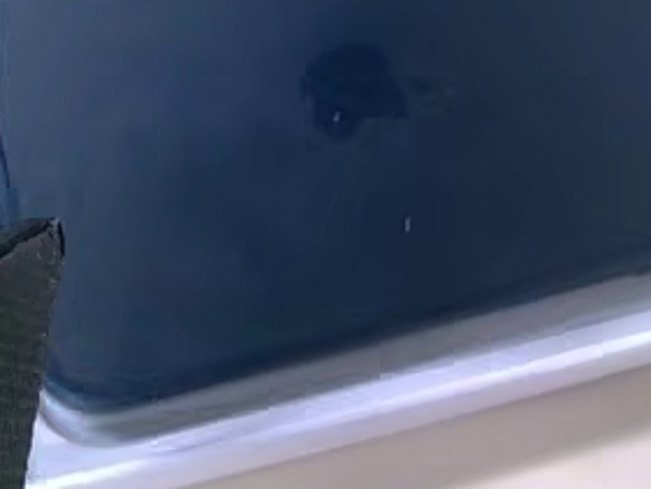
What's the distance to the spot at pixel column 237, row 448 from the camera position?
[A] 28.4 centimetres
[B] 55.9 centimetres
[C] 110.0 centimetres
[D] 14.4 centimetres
[D]

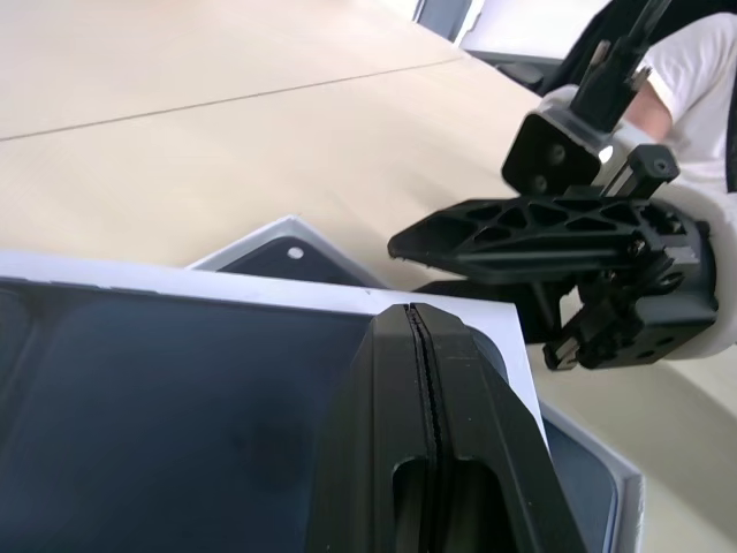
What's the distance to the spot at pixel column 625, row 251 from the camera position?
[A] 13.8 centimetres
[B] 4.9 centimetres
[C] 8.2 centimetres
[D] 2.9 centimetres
[A]

